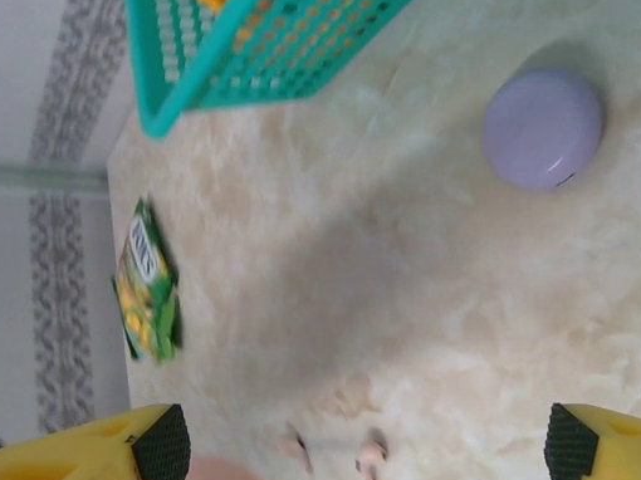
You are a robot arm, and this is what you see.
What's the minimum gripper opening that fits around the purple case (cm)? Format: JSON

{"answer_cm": 4.7}

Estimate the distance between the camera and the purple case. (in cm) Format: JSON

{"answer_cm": 18.9}

